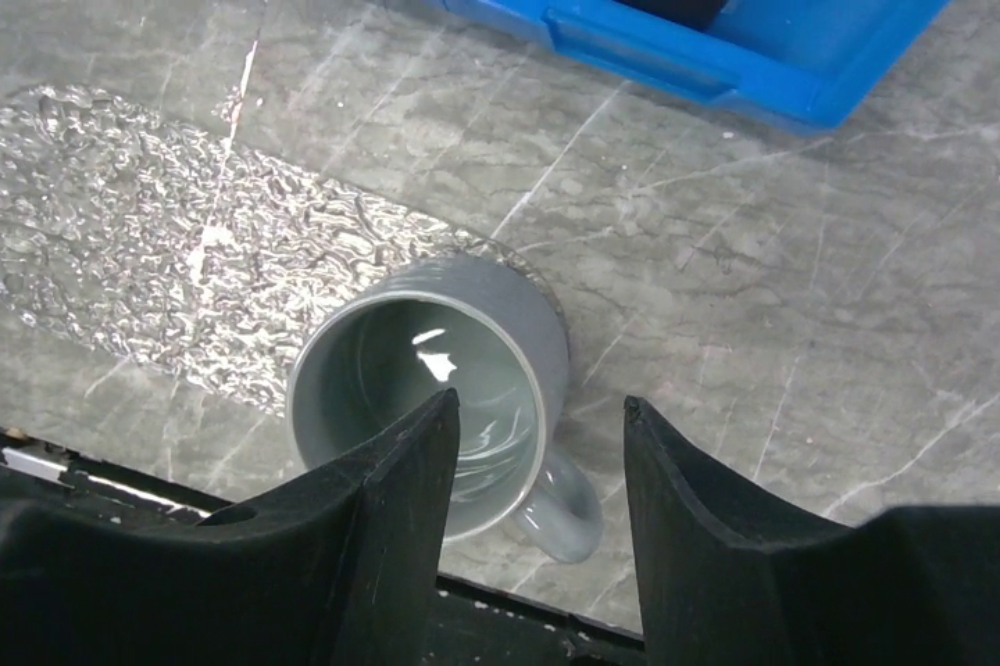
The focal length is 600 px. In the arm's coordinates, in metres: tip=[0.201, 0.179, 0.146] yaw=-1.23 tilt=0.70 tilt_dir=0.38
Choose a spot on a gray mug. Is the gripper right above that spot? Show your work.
Gray mug: at (409, 354)
Going straight down, the gripper lands at: (555, 336)
Gap right in the image ≈ -0.070 m
Gap up in the image ≈ -0.015 m
Image right, in the arm's axes = (cos(yaw), sin(yaw)) = (cos(-1.23), sin(-1.23)) = (0.334, -0.942)
Image up, in the arm's axes = (-sin(yaw), cos(yaw)) = (0.942, 0.334)
Move = gap right × image right + gap up × image up = -0.070 × (0.334, -0.942) + (-0.015) × (0.942, 0.334) = (-0.038, 0.061) m
Goal = tip + move = (0.201, 0.179) + (-0.038, 0.061) = (0.163, 0.240) m
Length of the move = √((-0.038)² + 0.061²) = 0.072 m
Lined up (within 0.02 m)? 0.072 ≥ 0.02, so no
